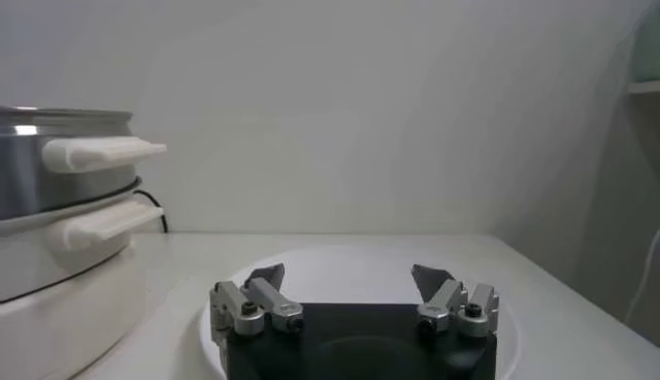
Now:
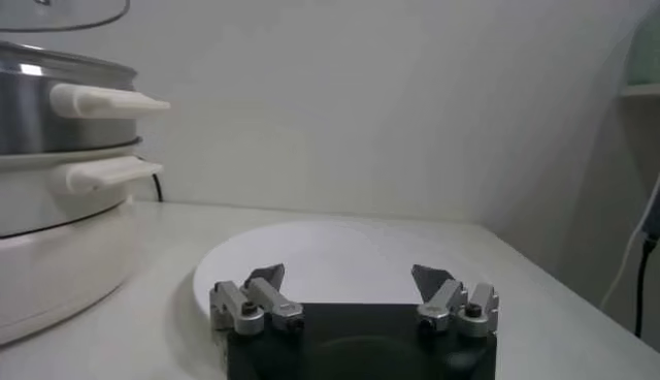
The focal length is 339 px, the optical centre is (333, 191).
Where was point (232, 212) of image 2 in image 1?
[238, 239]
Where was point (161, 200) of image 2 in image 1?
[167, 231]
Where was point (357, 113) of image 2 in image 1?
[358, 130]
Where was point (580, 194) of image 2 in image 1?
[592, 197]
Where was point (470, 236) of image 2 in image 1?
[482, 249]
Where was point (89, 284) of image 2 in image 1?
[94, 337]
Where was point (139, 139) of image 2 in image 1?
[138, 180]
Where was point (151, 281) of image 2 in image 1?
[158, 324]
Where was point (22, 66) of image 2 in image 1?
[16, 128]
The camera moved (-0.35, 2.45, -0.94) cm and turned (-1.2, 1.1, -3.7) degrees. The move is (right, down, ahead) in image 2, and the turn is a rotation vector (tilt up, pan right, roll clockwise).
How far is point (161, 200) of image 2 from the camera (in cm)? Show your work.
In image 1: (167, 231)
Lens distortion: small
Corrected for the turn = (167, 231) rotated by (1.2, -1.1, 3.7) degrees = (157, 213)
Parallax in y = 213 - 200 = 13 px
Pixels from centre = 213 - 191 = 22 px
Depth = (focal length × move down - pixels from centre × move ahead) / parallax = (339 × 2.45 - 22 × (-0.94)) / 13 = (830.55 - (-20.68)) / 13 = 851.23 / 13 = 65.5 cm
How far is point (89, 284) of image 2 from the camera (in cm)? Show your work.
In image 1: (94, 337)
Lens distortion: small
Corrected for the turn = (94, 337) rotated by (1.2, -1.1, 3.7) degrees = (77, 315)
Parallax in y = 315 - 284 = 31 px
Pixels from centre = 315 - 191 = 124 px
Depth = (focal length × move down - pixels from centre × move ahead) / parallax = (339 × 2.45 - 124 × (-0.94)) / 31 = (830.55 - (-116.56)) / 31 = 947.11 / 31 = 30.6 cm
